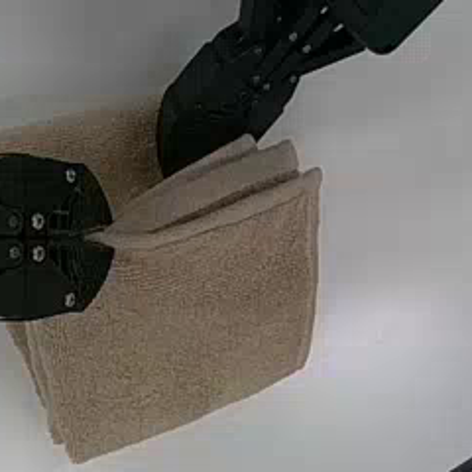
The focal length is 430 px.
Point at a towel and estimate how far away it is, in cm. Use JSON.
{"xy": [189, 333], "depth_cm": 28.3}
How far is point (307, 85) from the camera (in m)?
0.32
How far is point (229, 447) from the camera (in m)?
0.36
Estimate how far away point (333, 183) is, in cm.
34.5
